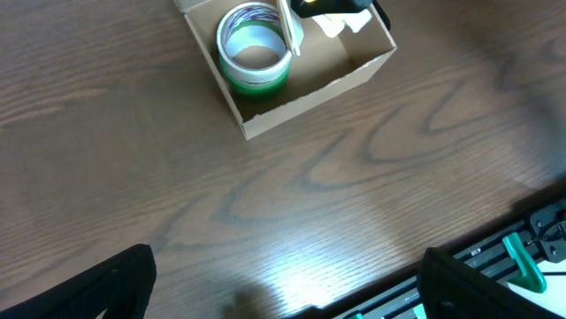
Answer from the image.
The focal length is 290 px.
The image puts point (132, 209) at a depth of thirty-seven centimetres.
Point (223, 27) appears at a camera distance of thirty-three centimetres.
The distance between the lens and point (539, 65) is forty-three centimetres.
